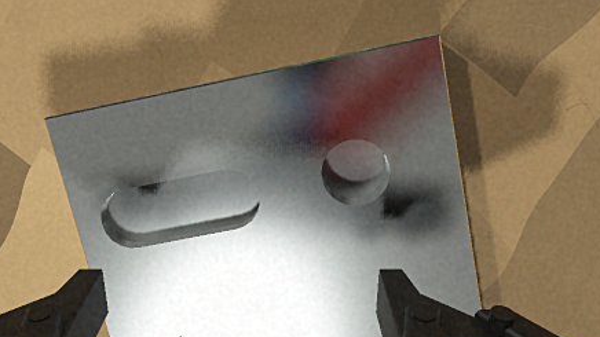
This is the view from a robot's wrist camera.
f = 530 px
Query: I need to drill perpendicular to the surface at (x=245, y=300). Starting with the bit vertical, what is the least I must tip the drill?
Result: 0°
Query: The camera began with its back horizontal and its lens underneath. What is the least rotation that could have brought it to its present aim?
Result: 13°
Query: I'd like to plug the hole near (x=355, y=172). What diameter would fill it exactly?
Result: 2 cm
